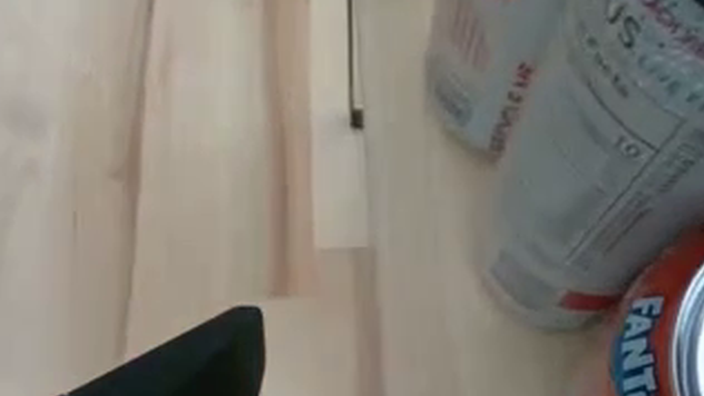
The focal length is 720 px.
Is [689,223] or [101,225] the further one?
[101,225]

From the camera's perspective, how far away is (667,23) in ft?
0.311

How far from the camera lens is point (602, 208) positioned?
14.0 cm

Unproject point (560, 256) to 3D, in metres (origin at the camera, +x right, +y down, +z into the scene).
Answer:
(0.051, 0.014, 0.172)

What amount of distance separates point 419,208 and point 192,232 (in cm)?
18.8

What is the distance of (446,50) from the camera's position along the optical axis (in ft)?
0.710

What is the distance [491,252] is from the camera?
0.216 m

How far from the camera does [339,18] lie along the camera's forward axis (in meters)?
0.446

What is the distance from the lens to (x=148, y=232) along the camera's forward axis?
0.399 m

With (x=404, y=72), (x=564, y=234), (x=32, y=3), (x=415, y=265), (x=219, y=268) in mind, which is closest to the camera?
(x=564, y=234)

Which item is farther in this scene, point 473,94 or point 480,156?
point 480,156

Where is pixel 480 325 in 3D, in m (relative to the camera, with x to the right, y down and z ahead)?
(0.041, 0.041, 0.228)

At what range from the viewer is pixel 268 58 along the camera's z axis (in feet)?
1.433

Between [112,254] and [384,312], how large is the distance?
0.211 meters

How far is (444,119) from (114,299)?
0.218 metres

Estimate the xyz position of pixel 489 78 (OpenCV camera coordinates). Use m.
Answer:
(0.040, -0.034, 0.208)

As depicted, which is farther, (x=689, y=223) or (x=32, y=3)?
(x=32, y=3)

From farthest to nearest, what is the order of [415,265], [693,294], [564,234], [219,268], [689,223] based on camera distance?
1. [219,268]
2. [415,265]
3. [564,234]
4. [689,223]
5. [693,294]

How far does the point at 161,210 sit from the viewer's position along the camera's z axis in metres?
0.404

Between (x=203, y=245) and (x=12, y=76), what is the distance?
0.152m

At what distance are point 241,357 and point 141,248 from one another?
313 mm

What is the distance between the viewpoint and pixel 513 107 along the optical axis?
21.4 cm

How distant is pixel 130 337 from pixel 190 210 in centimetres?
7.2
